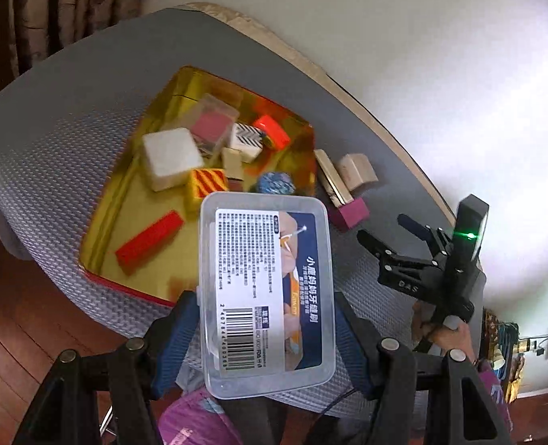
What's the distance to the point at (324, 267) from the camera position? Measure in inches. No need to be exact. Roughly 5 inches.
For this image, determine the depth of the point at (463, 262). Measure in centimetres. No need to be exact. Roughly 19 centimetres.
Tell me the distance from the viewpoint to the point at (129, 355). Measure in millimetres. Roughly 61 millimetres.
